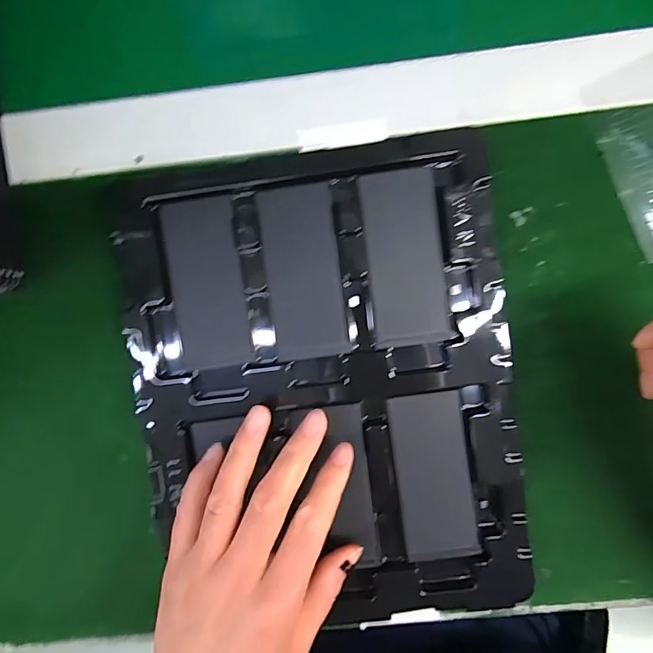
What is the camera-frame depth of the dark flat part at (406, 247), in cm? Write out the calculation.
Edge pixels: (394, 170), (415, 344)
Physical size parallel to the image plane ≈ 10.0 cm
Size in pixels = √((415 - 394)² + (344 - 170)²) = 175 px
Focal length ≈ 440 px
Distance = focal length × physical size / size in pixels = 440 × 10.0 / 175 = 25.1 cm
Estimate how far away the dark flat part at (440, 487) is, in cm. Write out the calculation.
Edge pixels: (421, 395), (445, 559)
Physical size parallel to the image plane ≈ 9.8 cm
Size in pixels = √((445 - 421)² + (559 - 395)²) = 166 px
Distance = focal length × physical size / size in pixels = 440 × 9.8 / 166 = 26.0 cm
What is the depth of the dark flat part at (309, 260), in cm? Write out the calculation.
Edge pixels: (291, 187), (315, 357)
Physical size parallel to the image plane ≈ 10.0 cm
Size in pixels = √((315 - 291)² + (357 - 187)²) = 172 px
Distance = focal length × physical size / size in pixels = 440 × 10.0 / 172 = 25.6 cm
